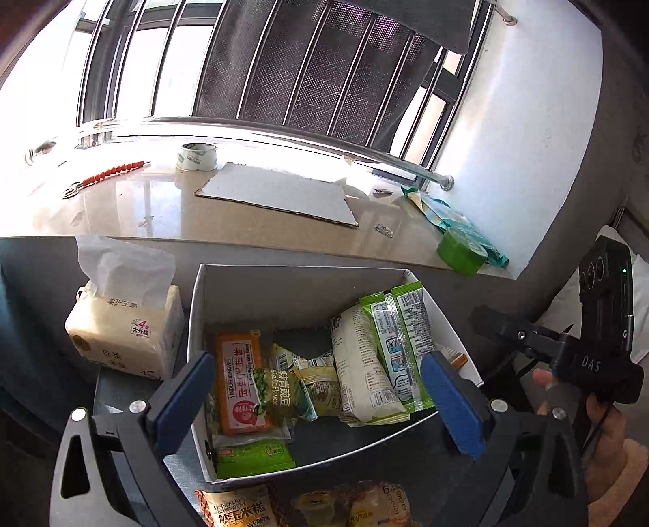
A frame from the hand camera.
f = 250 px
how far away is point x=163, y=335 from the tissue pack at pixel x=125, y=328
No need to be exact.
About 43 millimetres.
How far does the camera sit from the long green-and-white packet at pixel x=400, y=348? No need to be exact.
About 272 millimetres.
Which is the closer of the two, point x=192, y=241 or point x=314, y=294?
Point x=192, y=241.
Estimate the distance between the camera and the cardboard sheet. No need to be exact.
About 425 millimetres.
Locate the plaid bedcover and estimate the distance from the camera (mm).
Plaid bedcover not found.
